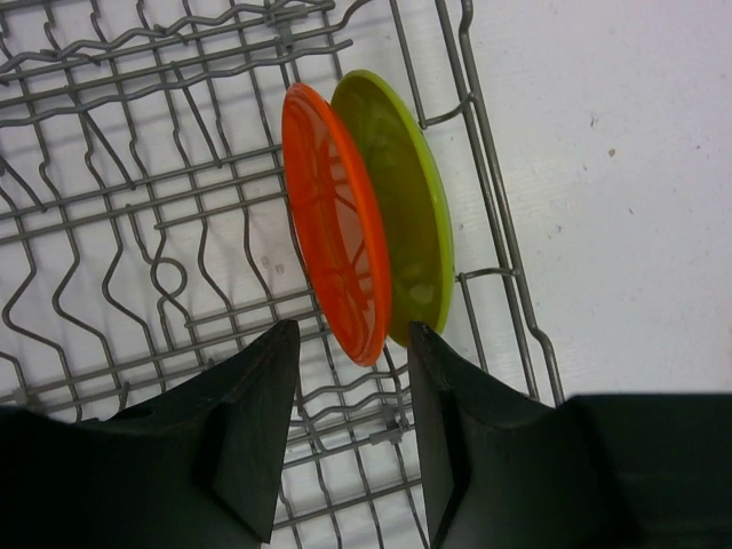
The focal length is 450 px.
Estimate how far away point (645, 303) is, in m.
0.338
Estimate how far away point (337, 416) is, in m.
0.318
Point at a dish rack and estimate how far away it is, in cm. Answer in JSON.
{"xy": [151, 254], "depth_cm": 29.9}
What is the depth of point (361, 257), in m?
0.194
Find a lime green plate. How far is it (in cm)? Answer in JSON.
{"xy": [387, 136], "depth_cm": 19.1}
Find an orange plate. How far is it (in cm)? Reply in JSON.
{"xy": [334, 205], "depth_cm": 21.2}
